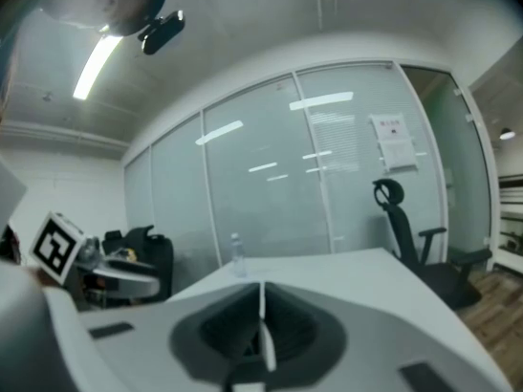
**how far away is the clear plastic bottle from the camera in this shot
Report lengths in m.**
0.718 m

